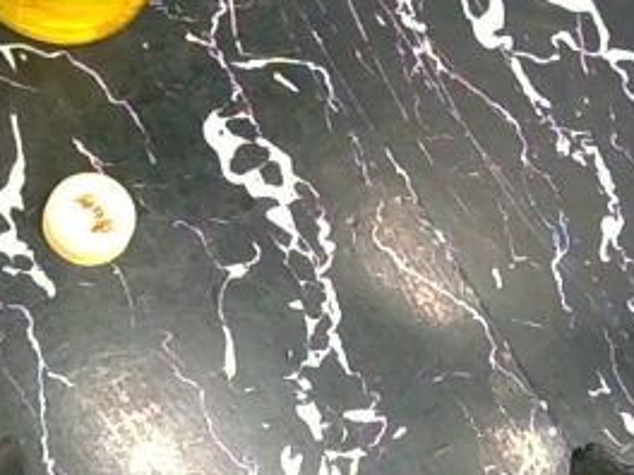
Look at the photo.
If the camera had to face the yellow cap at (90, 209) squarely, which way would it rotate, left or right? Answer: Left.
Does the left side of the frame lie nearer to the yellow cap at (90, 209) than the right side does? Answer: Yes.
